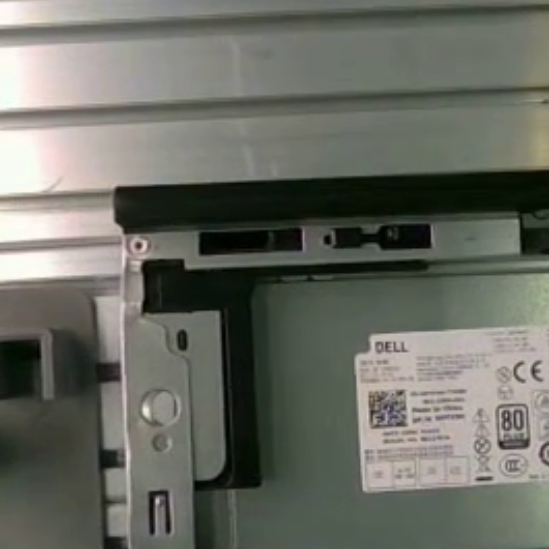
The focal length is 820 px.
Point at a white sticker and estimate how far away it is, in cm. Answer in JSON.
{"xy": [531, 402], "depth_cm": 22.2}
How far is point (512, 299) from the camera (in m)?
0.22
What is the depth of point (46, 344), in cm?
33.2
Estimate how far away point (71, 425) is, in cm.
37.1
